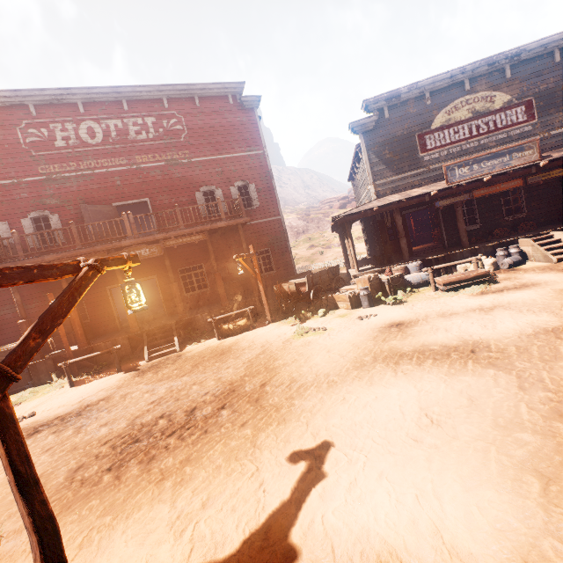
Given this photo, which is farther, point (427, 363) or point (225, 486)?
point (427, 363)

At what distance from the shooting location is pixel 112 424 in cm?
607

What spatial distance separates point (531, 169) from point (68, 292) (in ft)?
50.5

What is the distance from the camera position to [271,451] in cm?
393

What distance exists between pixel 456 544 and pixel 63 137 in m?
18.9

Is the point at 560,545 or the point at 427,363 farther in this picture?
the point at 427,363

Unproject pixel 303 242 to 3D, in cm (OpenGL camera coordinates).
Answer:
(391, 682, -4906)

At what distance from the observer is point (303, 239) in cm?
5106

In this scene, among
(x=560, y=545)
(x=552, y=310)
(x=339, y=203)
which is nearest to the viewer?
(x=560, y=545)

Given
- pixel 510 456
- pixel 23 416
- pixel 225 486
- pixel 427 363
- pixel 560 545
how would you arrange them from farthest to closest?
pixel 23 416
pixel 427 363
pixel 225 486
pixel 510 456
pixel 560 545

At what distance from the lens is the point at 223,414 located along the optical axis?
5289 mm

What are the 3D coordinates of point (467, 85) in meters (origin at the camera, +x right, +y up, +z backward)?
(8.55, 8.99, -12.93)

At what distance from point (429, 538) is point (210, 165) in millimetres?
16971

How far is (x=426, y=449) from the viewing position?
3.30m

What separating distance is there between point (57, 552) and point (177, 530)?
1072mm

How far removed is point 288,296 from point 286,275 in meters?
5.97

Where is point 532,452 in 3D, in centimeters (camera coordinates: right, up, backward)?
(261, -178, -292)

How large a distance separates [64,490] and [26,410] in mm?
6159

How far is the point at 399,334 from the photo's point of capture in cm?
704

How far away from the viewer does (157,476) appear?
13.2ft

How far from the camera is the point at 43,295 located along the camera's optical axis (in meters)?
13.4

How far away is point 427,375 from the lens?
193 inches

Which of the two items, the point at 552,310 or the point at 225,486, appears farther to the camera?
the point at 552,310
